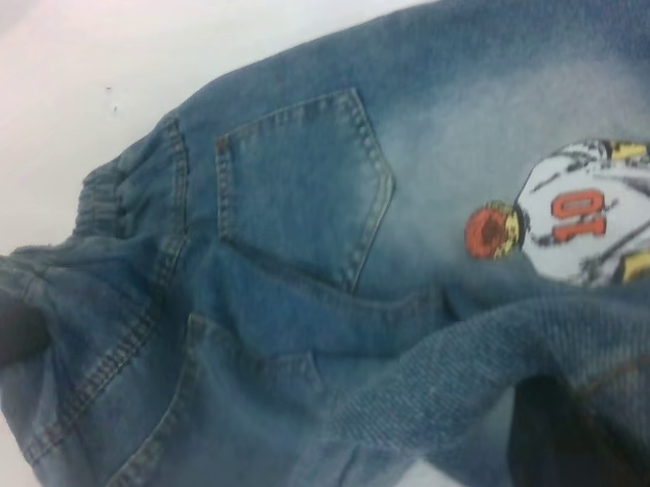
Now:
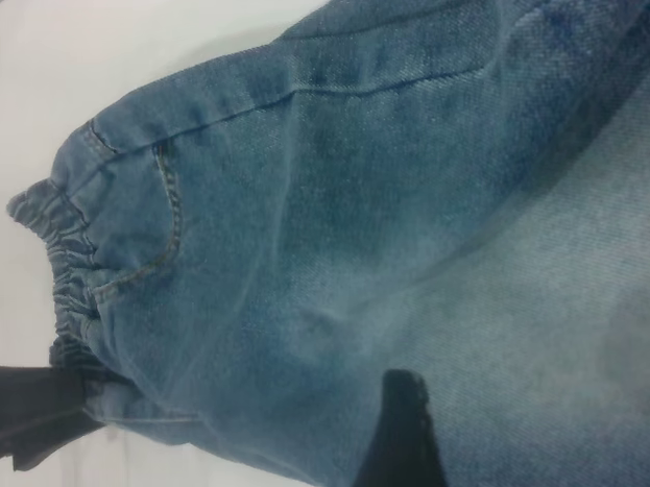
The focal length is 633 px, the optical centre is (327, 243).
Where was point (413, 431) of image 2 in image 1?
on the gripper
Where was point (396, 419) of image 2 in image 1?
on the gripper
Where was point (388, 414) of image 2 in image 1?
on the gripper
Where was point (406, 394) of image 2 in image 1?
on the gripper
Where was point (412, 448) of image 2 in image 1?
on the gripper
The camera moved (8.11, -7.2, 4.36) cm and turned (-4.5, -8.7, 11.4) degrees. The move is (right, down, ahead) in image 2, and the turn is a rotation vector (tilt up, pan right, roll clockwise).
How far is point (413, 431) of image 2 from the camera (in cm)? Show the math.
In image 1: it moves with the camera, so can't triangulate
Depth by eye: about 9.8 cm
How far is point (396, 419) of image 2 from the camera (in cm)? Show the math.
In image 1: it moves with the camera, so can't triangulate
Depth by eye: about 10.2 cm
